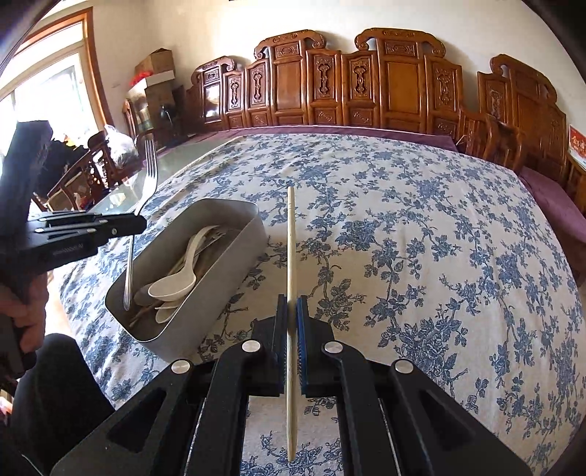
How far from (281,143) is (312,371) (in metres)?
0.662

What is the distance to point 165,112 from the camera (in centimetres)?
140.6

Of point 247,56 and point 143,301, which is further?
point 247,56

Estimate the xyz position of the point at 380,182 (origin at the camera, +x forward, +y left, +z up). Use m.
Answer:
(0.384, -0.165, 0.120)

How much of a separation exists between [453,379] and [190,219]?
37.2 centimetres

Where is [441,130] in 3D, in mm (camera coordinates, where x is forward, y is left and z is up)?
(892, -806, 628)

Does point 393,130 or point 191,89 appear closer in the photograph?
point 393,130

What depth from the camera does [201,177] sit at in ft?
1.677

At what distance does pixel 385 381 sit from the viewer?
0.064 meters

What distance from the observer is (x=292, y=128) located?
3.975 ft

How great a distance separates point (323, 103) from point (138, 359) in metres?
1.423

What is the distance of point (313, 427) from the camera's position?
0.437 ft

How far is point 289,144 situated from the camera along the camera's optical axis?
60.3 cm

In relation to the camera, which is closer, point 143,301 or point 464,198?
point 143,301

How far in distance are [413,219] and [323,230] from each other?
13.7 centimetres

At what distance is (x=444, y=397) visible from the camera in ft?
0.153

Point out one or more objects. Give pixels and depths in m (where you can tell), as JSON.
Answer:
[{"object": "white spoon", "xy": [172, 284], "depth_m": 0.223}, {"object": "grey metal bin", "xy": [220, 278], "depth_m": 0.214}, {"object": "flowered tabletop", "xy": [421, 227], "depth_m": 0.281}, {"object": "single wooden chopstick", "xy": [290, 256]}, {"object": "carved wooden bench", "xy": [366, 84], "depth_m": 0.972}]

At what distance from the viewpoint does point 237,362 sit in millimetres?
69
